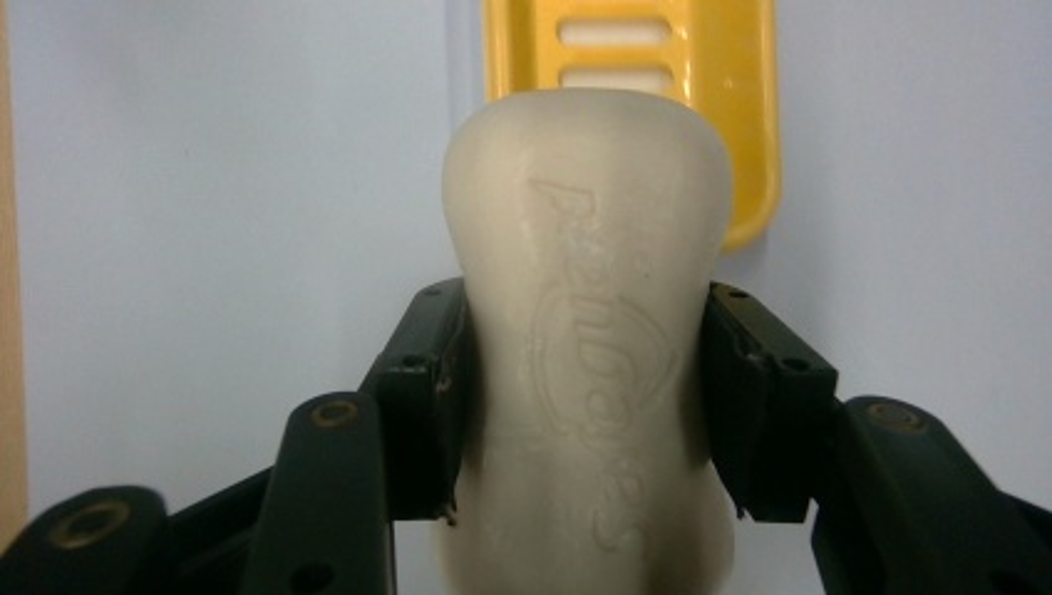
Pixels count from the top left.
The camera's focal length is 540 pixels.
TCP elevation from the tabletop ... 9.4 cm
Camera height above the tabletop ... 20.5 cm
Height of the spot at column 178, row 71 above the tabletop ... 0.0 cm
